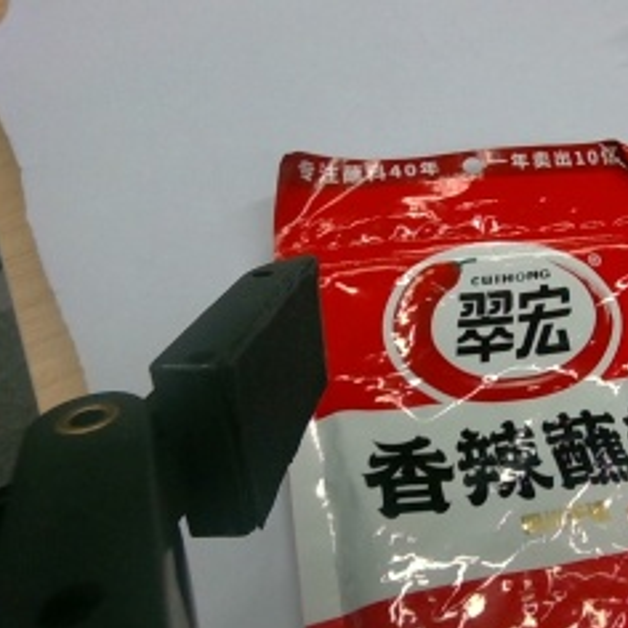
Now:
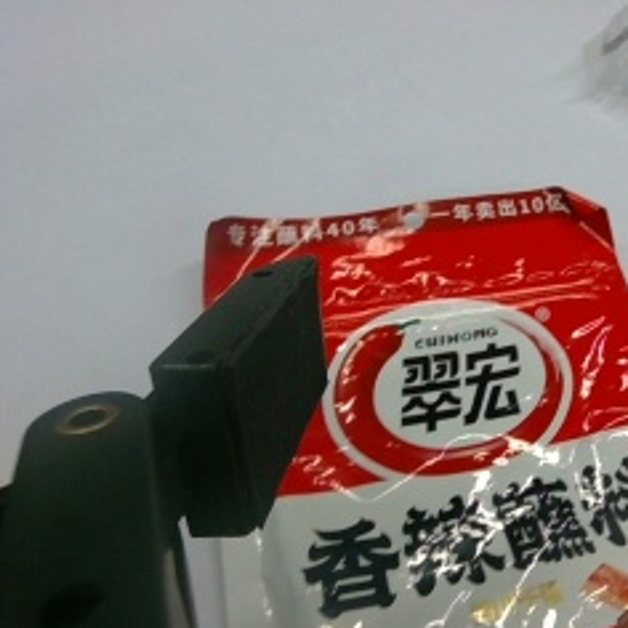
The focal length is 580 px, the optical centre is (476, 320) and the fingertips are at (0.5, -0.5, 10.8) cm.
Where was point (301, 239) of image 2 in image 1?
[364, 178]
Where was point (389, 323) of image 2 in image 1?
[447, 260]
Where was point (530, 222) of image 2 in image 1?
[585, 173]
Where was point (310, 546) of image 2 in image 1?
[370, 455]
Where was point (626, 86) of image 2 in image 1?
out of view
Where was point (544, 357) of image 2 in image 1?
[594, 301]
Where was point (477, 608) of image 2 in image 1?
[527, 519]
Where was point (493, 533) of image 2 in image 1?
[543, 456]
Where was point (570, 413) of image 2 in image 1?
[618, 354]
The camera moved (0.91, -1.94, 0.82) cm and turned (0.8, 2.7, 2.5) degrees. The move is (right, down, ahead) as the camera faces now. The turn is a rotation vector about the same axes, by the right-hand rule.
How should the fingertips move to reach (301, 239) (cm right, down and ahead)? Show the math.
In image 1: (364, 178)
Lens distortion: small
Corrected for the turn = (364, 178) rotated by (-0.8, -2.7, -2.5) degrees = (330, 191)
Disparity in y = 191 - 239 = -48 px
Pixels from centre = 191 - 320 = -129 px
Depth = (focal length * move down - pixels from centre * move ahead) / disparity = (580 * (-1.94) - (-129) * 0.82) / (-48) = (-1125.2 - (-105.78)) / (-48) = -1019.42 / (-48) = 21.2 cm
Right of the camera = (x - centre x) * depth / focal length = (301 - 476) * 21.2 / 580 = -6.4 cm
Down from the camera = (y - centre y) * depth / focal length = (239 - 320) * 21.2 / 580 = -3.0 cm
From the fingertips = (right, down, depth) - fingertips = (-6.4, -3.0, 21.2) - (0.5, -0.5, 10.8) = (-6.9, -2.5, 10.4) cm
Between the fingers? no
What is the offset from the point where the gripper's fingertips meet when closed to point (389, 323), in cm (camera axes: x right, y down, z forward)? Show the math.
In image 1: (447, 260)
Lens distortion: small
Corrected for the turn = (447, 260) rotated by (-0.8, -2.7, -2.5) degrees = (417, 270)
Disparity in y = 270 - 323 = -53 px
Pixels from centre = 270 - 320 = -50 px
Depth = (focal length * move down - pixels from centre * move ahead) / disparity = (580 * (-1.94) - (-50) * 0.82) / (-53) = (-1125.2 - (-41)) / (-53) = -1084.2 / (-53) = 20.5 cm
Right of the camera = (x - centre x) * depth / focal length = (389 - 476) * 20.5 / 580 = -3.1 cm
Down from the camera = (y - centre y) * depth / focal length = (323 - 320) * 20.5 / 580 = 0.1 cm
From the fingertips = (right, down, depth) - fingertips = (-3.1, 0.1, 20.5) - (0.5, -0.5, 10.8) = (-3.6, 0.6, 9.7) cm
Between the fingers? no
